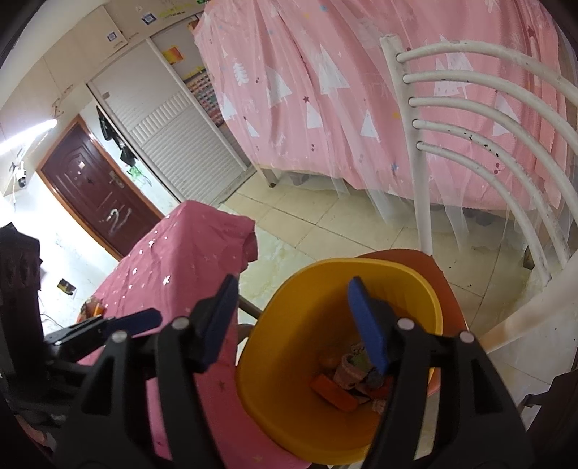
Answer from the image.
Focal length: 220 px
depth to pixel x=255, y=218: 1705 mm.
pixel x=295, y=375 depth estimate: 288 mm.
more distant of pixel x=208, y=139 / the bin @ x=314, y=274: Pixel x=208, y=139.
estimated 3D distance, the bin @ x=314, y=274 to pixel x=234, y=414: 197 mm.
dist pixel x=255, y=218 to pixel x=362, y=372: 1510 mm.
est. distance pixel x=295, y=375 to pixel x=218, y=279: 189 mm.
